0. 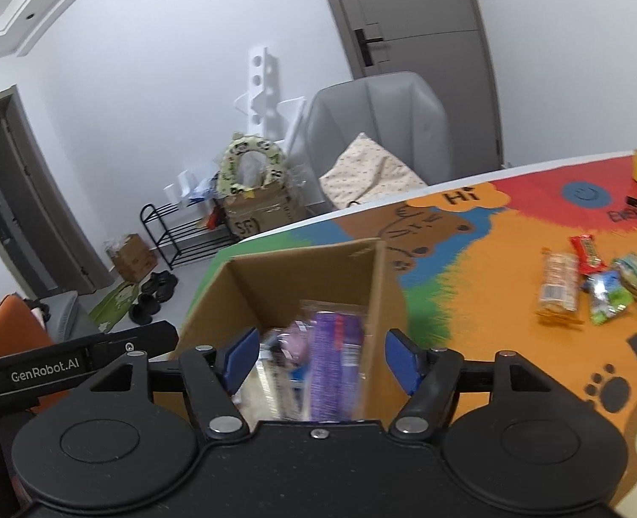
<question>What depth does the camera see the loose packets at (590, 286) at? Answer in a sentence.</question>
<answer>The loose packets at (590, 286) appear at a camera distance of 224 mm.</answer>
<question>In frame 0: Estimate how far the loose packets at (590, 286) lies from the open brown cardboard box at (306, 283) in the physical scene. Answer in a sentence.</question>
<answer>In the real scene, the open brown cardboard box at (306, 283) and the loose packets at (590, 286) are separated by 285 mm, point to point.</answer>
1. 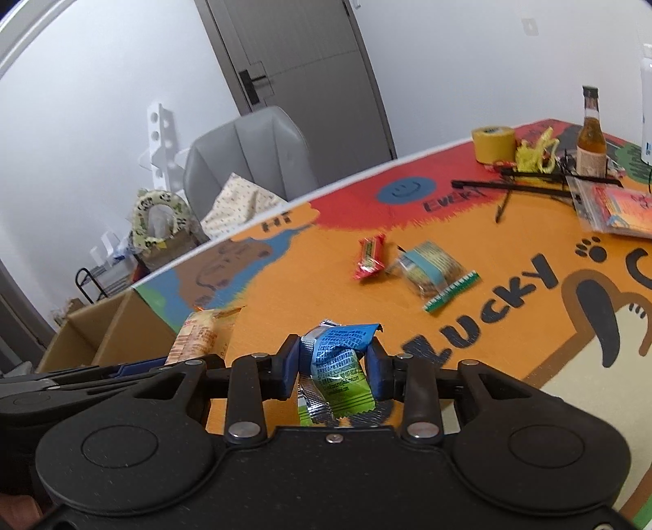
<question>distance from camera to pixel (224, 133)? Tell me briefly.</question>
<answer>Looking through the camera, pixel (224, 133) is about 971 mm away.</answer>
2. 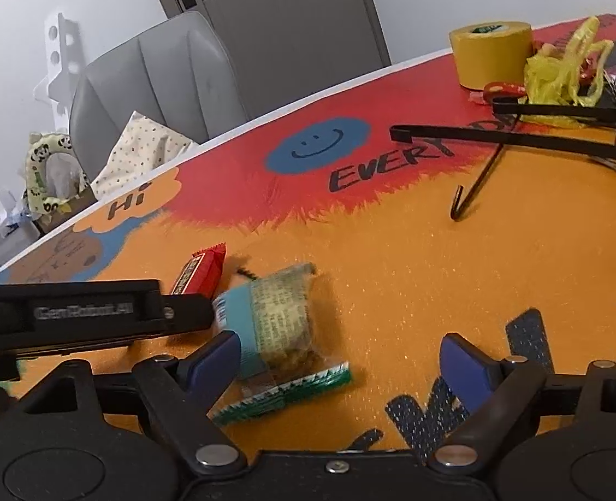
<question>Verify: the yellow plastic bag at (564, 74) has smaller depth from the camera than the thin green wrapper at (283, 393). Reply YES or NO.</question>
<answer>NO</answer>
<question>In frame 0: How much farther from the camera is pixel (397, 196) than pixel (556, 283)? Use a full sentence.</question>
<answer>The depth of pixel (397, 196) minus the depth of pixel (556, 283) comes out to 279 mm.</answer>
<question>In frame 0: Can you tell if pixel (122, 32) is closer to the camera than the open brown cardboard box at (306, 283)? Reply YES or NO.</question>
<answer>NO</answer>
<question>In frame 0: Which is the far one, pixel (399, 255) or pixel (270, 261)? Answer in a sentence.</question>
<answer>Out of pixel (399, 255) and pixel (270, 261), the one further from the camera is pixel (399, 255).</answer>
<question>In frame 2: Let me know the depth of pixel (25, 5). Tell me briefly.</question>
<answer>Along the camera's viewing axis, pixel (25, 5) is 1237 mm out.</answer>
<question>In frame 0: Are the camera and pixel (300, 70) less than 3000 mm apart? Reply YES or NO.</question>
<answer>YES</answer>
